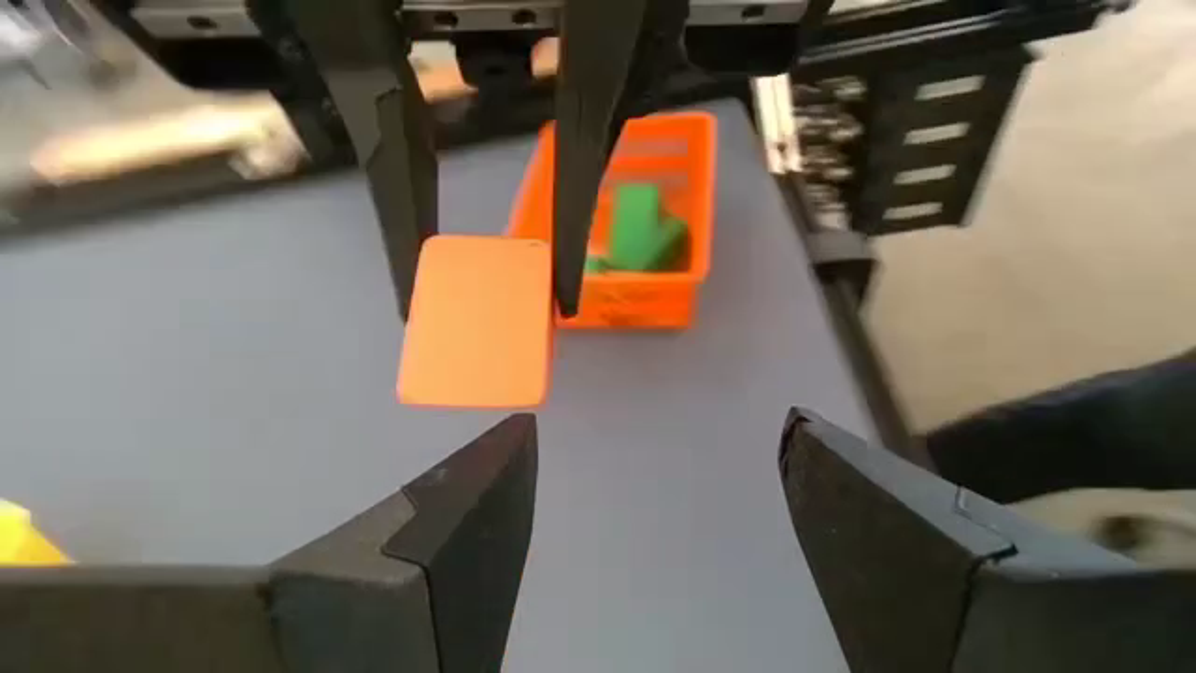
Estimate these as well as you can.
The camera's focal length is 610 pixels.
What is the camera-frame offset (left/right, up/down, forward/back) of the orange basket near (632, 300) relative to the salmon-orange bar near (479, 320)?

right: 0.043 m; up: 0.019 m; forward: 0.207 m

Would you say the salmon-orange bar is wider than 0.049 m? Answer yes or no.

no

